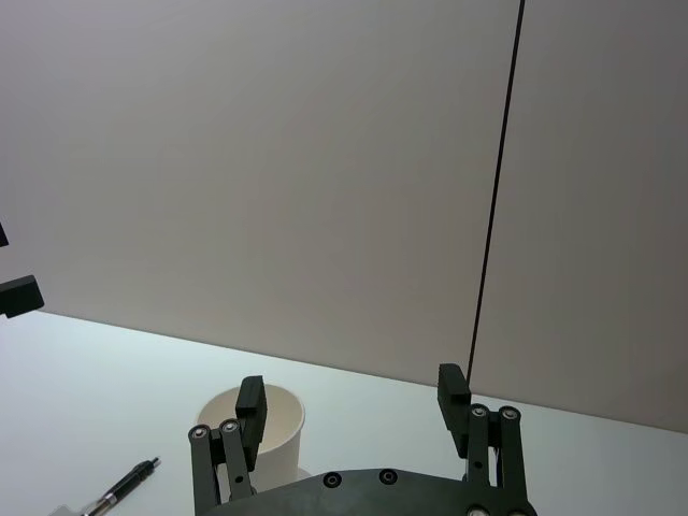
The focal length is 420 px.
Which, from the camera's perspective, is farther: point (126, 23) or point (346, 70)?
point (126, 23)

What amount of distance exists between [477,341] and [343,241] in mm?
208

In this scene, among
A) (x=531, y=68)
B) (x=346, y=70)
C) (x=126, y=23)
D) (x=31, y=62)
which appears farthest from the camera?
(x=31, y=62)

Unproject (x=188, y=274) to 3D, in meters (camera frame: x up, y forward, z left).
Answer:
(-0.023, 0.622, 0.226)

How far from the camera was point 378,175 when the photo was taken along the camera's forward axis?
1.603 ft

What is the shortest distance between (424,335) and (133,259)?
0.444m

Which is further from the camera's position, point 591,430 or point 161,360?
point 161,360

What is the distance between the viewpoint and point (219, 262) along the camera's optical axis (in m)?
0.599

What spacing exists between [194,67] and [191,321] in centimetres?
36.3

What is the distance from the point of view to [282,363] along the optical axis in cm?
60.8

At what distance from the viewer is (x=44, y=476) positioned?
435 millimetres

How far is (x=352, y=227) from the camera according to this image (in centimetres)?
52.1

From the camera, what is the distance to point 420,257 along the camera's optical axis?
19.98 inches

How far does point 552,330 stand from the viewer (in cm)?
49.0

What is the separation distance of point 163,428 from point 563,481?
44.0 centimetres

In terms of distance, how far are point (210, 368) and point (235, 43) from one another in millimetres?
421

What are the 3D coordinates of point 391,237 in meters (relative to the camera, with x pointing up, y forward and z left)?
(0.026, 0.510, -0.060)

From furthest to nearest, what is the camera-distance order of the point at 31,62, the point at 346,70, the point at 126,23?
1. the point at 31,62
2. the point at 126,23
3. the point at 346,70

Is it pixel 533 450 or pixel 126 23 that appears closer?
pixel 533 450

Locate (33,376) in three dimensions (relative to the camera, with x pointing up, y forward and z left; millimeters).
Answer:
(-160, 567, 417)

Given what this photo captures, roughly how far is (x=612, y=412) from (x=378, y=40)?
505 millimetres

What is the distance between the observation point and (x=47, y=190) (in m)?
0.644

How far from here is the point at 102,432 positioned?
485 millimetres
